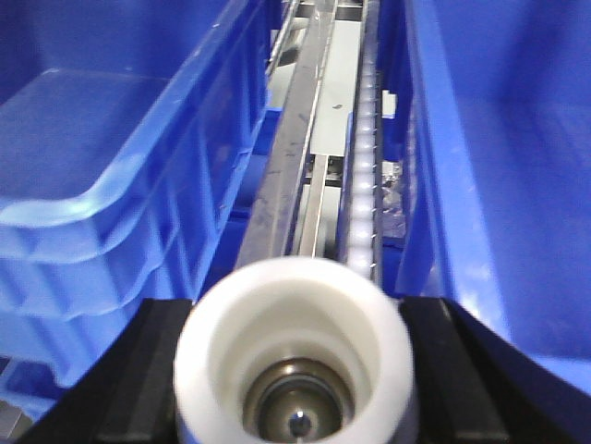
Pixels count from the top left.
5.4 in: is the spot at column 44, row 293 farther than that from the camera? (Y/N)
Y.
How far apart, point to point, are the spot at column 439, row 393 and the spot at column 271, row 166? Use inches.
14.9
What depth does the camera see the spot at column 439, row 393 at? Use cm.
8.2
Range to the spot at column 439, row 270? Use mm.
187
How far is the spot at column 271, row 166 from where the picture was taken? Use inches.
17.8
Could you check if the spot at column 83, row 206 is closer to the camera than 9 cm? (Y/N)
N.
